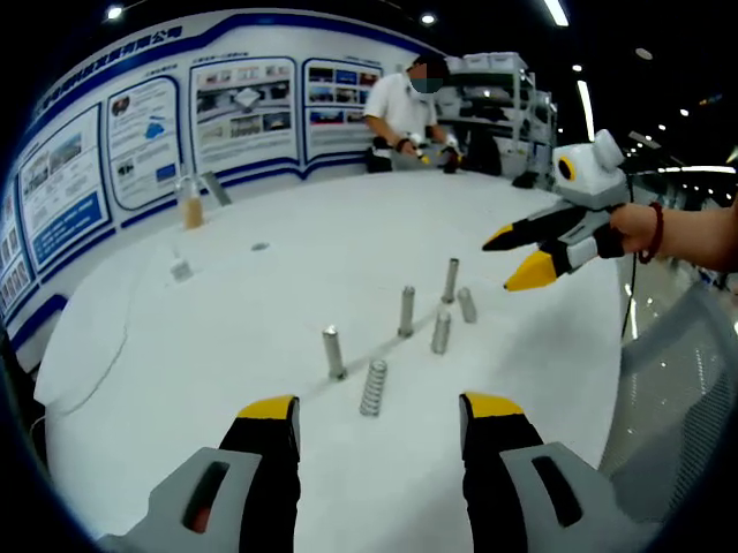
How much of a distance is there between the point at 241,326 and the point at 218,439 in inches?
5.77

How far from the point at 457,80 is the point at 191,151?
106.28 inches

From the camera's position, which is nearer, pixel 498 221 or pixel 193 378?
pixel 193 378

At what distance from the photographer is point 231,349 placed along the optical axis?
0.753 feet

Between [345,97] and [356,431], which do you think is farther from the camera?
[345,97]

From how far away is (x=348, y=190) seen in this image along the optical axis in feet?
2.893

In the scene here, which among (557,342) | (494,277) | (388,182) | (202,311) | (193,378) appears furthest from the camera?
(388,182)

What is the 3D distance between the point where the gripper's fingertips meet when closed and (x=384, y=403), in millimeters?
82

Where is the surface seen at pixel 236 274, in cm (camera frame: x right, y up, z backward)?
(-23.1, 1.3, -36.3)

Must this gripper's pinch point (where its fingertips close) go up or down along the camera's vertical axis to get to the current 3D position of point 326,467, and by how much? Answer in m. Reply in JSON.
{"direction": "down", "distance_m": 0.074}

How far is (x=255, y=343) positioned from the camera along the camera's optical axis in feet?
0.786

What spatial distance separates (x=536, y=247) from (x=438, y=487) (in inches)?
20.00

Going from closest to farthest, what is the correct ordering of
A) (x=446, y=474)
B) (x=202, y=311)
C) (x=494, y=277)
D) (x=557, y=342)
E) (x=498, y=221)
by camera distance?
(x=446, y=474) < (x=557, y=342) < (x=202, y=311) < (x=494, y=277) < (x=498, y=221)

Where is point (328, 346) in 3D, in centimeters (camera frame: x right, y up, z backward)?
(-3.6, -4.9, -18.1)

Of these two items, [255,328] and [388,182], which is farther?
[388,182]

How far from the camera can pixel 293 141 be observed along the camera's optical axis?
6.162 feet

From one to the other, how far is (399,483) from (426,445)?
0.037 meters

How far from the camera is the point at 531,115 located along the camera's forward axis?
6.787 ft

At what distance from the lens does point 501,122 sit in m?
1.638

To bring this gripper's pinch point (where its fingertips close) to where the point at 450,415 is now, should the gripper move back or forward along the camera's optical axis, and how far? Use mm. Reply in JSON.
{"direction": "forward", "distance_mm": 56}

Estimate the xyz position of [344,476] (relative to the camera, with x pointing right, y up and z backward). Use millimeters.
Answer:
(-22, -136, -131)

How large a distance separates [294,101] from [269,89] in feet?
0.929

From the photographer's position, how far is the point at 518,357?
0.708 feet

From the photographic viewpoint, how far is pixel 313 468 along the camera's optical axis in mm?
135

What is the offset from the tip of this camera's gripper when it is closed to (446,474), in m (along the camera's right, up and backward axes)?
(0.047, -0.078, -0.013)

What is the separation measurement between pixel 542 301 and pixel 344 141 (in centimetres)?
248.0

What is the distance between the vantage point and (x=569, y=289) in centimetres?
31.6
